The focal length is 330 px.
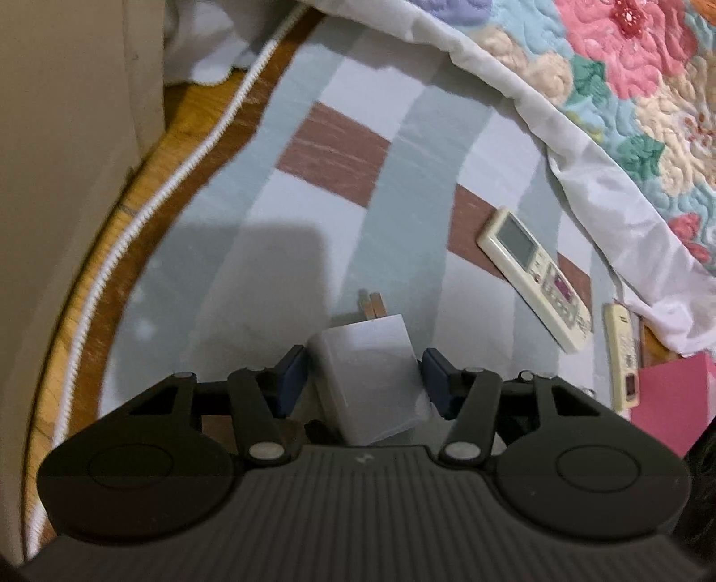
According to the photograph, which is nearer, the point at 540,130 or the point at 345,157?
the point at 345,157

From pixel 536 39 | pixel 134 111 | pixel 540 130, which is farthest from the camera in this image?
pixel 540 130

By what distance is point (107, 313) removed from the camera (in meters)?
0.132

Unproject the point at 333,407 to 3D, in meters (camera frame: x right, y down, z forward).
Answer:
(-0.012, 0.056, 0.135)

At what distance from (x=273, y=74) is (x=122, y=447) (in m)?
0.244

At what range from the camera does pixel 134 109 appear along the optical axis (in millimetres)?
127

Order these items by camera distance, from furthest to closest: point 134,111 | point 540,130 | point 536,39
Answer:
point 540,130 → point 536,39 → point 134,111

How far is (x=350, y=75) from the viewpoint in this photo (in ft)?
0.730

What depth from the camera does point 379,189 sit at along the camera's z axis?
0.226 m

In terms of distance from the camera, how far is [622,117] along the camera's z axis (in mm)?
211

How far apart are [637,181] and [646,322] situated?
242mm

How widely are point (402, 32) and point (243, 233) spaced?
16.4cm

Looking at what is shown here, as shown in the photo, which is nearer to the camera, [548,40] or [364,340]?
[364,340]

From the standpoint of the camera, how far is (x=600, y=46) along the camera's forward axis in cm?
17.4

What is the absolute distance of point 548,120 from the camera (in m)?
0.234

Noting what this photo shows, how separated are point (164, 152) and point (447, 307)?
0.211 meters

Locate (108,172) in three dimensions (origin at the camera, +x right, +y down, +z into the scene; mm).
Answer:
(-131, -54, 130)

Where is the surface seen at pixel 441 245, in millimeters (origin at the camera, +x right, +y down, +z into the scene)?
(57, -22, 232)

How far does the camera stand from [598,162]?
0.253 m

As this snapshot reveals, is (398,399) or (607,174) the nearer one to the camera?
(398,399)

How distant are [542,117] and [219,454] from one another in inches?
12.15

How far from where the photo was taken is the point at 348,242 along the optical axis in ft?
0.663

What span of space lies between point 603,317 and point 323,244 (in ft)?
1.052
